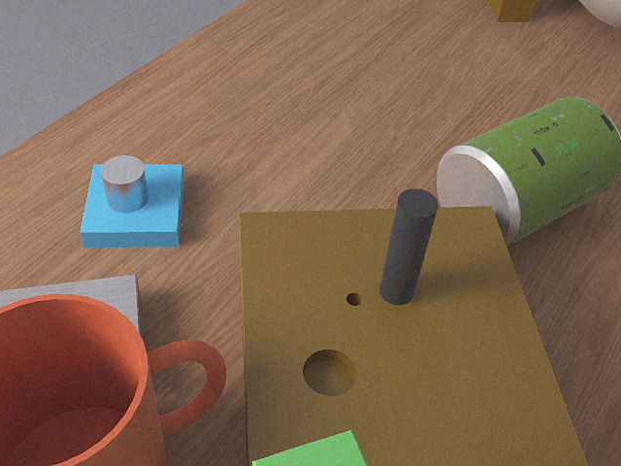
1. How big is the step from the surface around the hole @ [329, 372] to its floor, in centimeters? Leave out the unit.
1.0
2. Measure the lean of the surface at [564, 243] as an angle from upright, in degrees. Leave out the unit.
90
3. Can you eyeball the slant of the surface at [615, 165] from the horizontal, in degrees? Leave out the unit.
70
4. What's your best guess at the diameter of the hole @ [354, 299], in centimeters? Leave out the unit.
0.9
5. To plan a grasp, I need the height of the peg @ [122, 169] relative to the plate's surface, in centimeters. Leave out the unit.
2.6
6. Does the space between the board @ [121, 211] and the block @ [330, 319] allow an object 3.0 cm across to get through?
Yes
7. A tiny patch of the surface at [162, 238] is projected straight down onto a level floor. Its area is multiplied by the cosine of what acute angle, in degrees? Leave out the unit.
90
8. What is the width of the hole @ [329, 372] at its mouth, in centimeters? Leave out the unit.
2.7
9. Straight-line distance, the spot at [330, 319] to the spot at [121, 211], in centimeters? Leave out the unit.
17.5
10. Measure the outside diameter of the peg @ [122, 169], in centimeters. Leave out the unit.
2.8
